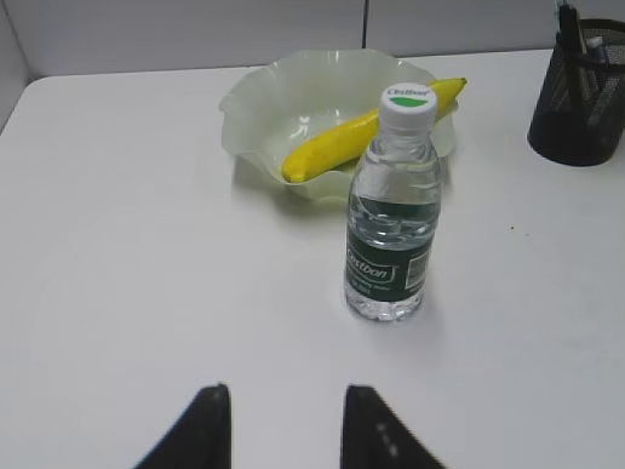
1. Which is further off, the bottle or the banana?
the banana
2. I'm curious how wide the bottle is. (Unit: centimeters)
approx. 5.4 centimeters
